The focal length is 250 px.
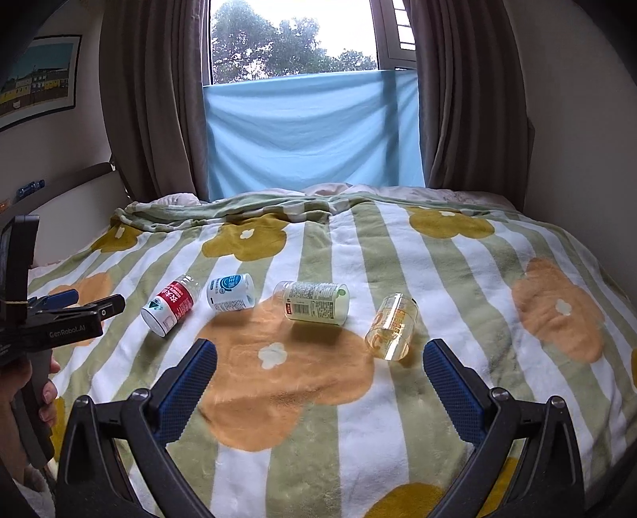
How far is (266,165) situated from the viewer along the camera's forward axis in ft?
3.575

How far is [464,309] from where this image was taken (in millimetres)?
360

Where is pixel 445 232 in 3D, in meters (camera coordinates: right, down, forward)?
(0.303, -0.095, 0.526)

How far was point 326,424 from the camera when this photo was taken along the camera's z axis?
0.237 meters

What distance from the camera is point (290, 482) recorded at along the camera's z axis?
176 millimetres

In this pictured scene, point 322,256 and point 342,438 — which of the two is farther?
point 322,256

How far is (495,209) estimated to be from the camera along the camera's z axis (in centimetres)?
69.3

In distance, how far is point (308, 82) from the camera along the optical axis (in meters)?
0.879

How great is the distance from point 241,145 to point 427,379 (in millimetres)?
1191

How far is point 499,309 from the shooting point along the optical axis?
0.333 m

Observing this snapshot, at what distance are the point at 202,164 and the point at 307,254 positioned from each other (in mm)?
822

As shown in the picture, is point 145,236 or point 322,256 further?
point 145,236

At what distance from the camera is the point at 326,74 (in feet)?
2.808

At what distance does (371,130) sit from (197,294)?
1025 millimetres

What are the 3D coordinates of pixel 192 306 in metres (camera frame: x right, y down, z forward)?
(-0.241, 0.065, 0.420)

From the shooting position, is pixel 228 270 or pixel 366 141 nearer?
pixel 228 270

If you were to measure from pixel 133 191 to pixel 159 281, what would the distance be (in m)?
0.819

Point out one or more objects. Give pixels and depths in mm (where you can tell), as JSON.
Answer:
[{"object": "clear cup", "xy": [392, 332]}, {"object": "bed", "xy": [398, 418], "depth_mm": 228}]
